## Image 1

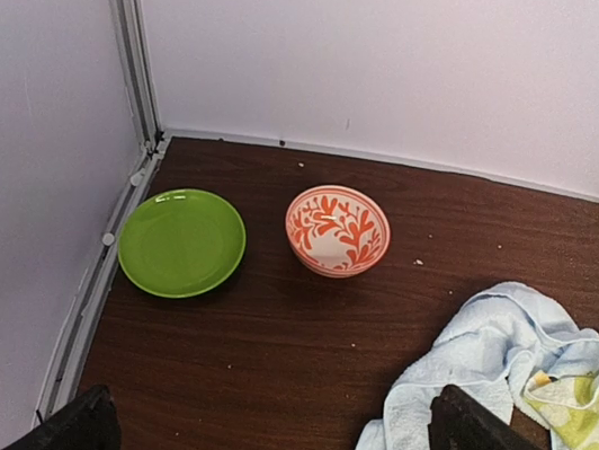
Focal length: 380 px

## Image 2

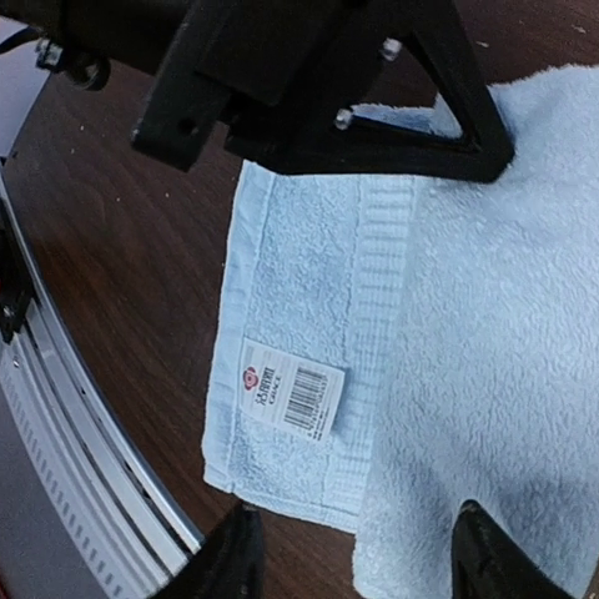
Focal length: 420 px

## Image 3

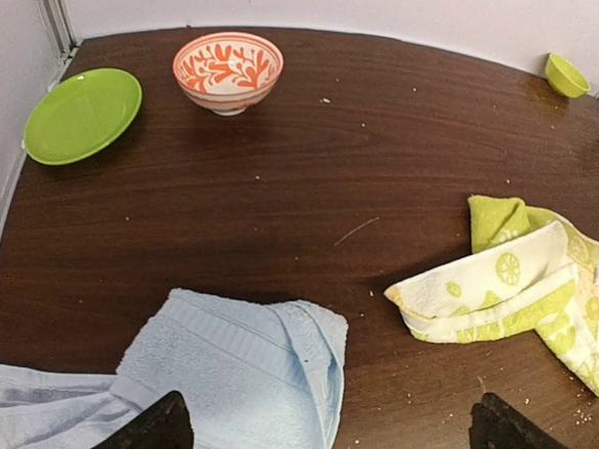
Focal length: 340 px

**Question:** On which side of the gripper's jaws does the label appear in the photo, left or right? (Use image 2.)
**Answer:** left

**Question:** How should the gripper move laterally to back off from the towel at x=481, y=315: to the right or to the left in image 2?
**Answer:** left

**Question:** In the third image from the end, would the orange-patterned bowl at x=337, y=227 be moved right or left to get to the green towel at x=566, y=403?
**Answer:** right

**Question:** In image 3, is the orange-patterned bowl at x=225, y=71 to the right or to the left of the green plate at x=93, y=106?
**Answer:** right

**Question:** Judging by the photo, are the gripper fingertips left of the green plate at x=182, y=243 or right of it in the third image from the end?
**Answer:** right

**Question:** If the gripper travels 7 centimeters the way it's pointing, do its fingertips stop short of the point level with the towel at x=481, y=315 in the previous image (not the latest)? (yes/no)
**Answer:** no

